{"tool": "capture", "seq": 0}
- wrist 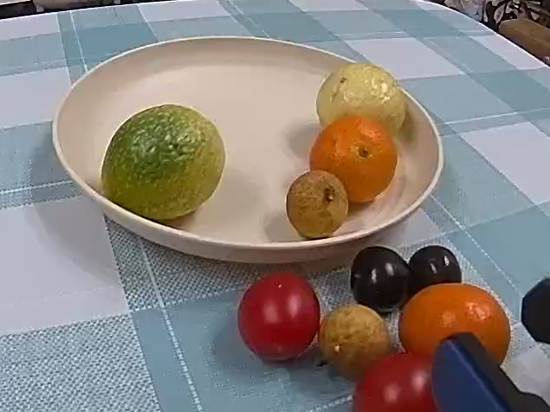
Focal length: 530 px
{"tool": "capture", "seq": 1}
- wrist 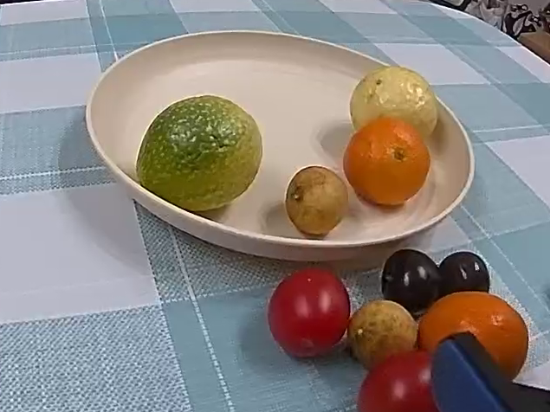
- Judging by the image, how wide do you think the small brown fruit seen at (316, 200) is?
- 1.2 in, roughly.
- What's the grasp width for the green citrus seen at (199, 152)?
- 2.0 in, roughly.
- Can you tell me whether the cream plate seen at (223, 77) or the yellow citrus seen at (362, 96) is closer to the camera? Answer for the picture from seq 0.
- The yellow citrus, I think.
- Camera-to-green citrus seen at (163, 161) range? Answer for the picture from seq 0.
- That's 8.6 in.
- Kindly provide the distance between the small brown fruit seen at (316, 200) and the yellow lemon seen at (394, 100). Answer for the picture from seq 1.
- approx 3.4 in
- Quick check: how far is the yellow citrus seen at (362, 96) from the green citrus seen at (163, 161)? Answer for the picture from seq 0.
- Looks like 4.7 in.
